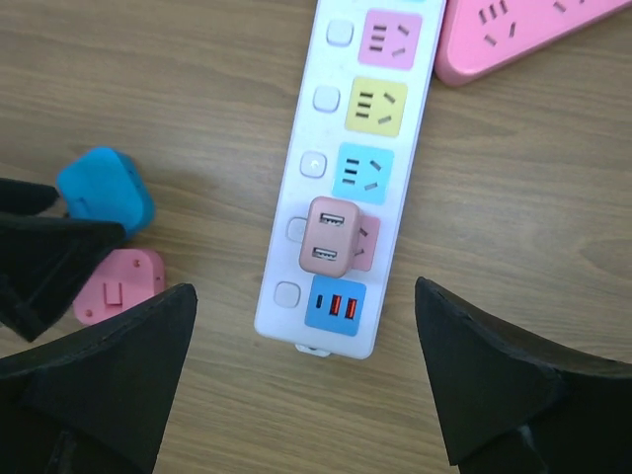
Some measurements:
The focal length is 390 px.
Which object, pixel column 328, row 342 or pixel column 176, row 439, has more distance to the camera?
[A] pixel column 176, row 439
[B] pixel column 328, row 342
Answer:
A
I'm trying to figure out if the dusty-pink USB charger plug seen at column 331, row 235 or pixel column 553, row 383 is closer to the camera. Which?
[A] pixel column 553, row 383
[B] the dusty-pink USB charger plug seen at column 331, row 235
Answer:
A
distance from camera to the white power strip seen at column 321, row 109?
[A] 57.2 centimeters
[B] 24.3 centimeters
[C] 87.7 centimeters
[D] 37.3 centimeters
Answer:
B
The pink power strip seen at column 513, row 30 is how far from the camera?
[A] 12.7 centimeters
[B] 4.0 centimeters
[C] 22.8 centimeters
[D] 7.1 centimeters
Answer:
C
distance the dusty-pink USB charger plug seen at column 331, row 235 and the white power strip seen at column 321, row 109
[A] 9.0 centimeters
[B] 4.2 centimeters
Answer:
A
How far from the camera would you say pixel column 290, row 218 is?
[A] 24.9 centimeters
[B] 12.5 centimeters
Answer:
A
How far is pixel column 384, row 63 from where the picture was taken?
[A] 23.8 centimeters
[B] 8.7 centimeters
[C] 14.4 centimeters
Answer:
A
